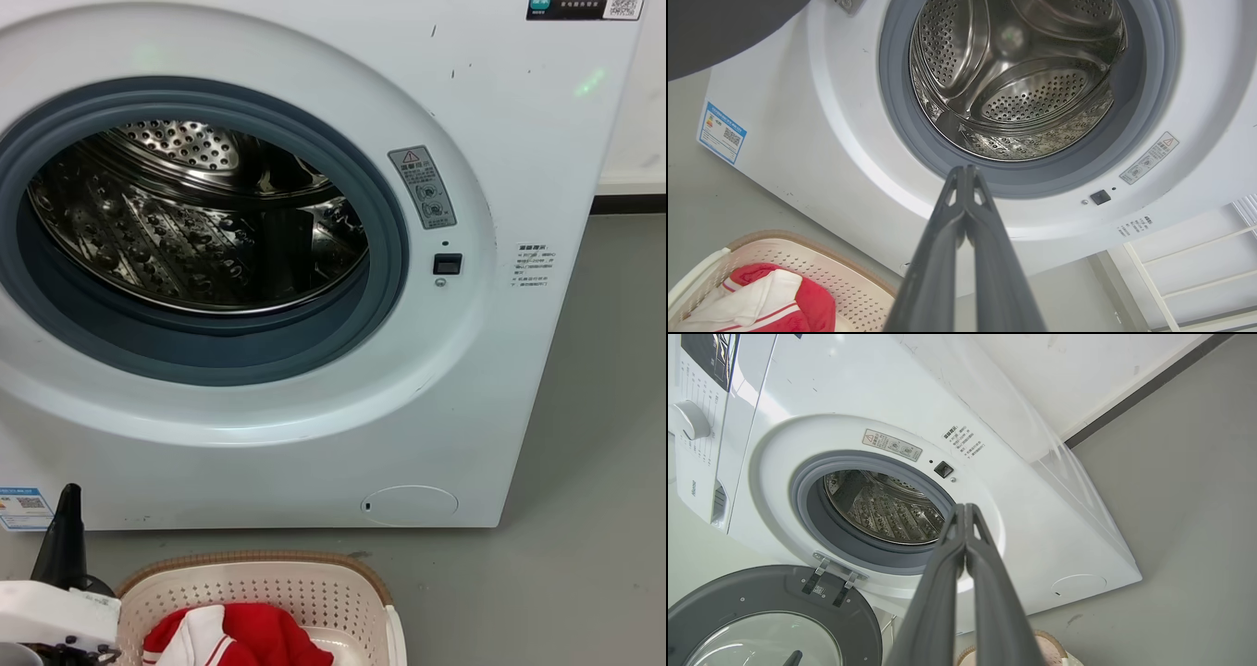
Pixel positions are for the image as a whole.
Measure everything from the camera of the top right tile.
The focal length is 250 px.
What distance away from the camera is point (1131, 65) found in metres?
0.291

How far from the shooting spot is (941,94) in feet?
2.395

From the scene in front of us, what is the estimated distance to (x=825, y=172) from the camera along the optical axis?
414mm

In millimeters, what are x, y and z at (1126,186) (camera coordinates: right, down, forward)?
(236, 29, 348)

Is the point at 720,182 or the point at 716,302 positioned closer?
the point at 716,302

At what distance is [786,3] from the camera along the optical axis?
219 millimetres

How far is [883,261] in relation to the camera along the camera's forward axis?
554mm

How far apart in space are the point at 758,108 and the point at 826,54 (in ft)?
0.482

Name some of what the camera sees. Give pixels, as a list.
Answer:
- white rack (1231, 235)

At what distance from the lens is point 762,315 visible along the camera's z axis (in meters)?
0.349

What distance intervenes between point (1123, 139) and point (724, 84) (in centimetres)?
55.3

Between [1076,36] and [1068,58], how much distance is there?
2.23 inches

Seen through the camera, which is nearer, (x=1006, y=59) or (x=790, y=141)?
(x=790, y=141)

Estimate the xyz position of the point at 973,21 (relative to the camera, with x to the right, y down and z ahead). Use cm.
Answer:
(2.5, -36.0, 60.6)

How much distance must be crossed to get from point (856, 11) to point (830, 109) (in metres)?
0.136

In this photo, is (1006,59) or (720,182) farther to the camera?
(1006,59)

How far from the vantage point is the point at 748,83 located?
336mm

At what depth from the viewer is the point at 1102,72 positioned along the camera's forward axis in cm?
62.3
